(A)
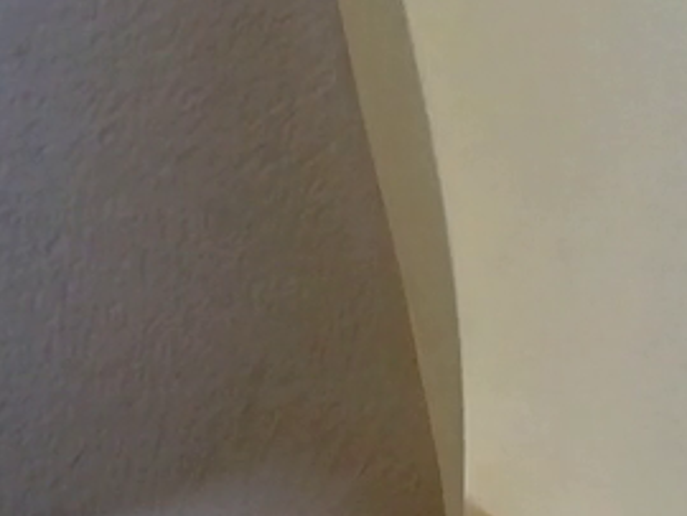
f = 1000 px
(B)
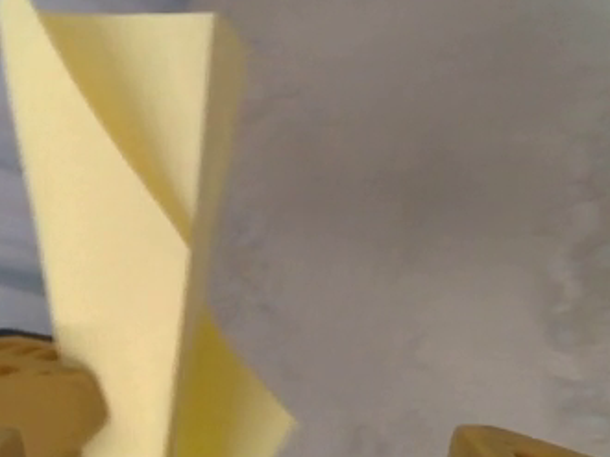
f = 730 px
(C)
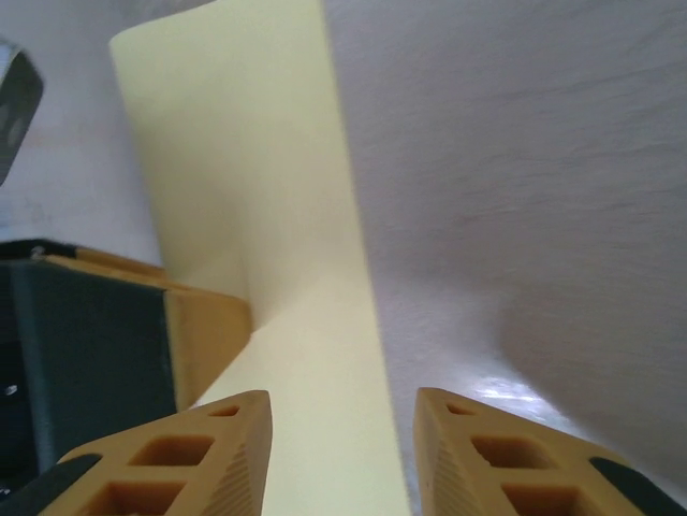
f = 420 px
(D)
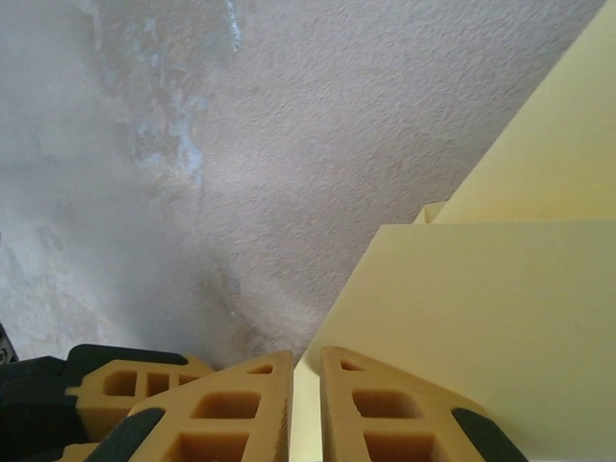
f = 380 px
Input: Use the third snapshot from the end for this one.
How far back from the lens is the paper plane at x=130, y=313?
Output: 193 mm
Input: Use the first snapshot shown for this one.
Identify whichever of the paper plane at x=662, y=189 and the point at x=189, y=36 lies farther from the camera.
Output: The paper plane at x=662, y=189
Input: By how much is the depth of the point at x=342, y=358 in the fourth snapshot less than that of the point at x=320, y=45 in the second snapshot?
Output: 444 mm
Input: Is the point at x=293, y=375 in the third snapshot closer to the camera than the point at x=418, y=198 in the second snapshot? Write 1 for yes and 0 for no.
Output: 1
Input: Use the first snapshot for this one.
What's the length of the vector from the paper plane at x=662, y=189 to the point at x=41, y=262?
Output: 99 mm
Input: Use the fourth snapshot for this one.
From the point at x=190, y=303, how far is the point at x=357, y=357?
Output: 86 mm
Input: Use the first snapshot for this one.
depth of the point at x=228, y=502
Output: 113 mm
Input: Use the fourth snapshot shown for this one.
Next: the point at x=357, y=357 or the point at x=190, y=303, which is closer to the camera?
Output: The point at x=357, y=357
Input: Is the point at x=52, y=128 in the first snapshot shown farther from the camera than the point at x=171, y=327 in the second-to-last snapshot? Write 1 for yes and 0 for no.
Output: 0
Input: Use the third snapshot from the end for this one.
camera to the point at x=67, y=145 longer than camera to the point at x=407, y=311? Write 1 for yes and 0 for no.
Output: 0
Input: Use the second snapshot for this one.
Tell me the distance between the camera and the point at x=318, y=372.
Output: 443 mm
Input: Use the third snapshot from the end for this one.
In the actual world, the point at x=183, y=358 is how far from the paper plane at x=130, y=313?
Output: 19 mm
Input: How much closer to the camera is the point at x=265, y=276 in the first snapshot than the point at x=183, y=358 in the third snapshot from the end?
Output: 78 mm
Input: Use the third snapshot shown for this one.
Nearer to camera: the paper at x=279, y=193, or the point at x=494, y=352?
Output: The point at x=494, y=352
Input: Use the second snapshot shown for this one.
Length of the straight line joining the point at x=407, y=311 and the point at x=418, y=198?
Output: 63 mm
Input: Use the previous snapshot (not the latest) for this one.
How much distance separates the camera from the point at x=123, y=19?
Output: 186 mm
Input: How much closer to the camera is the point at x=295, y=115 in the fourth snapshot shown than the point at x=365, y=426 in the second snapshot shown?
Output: 307 mm
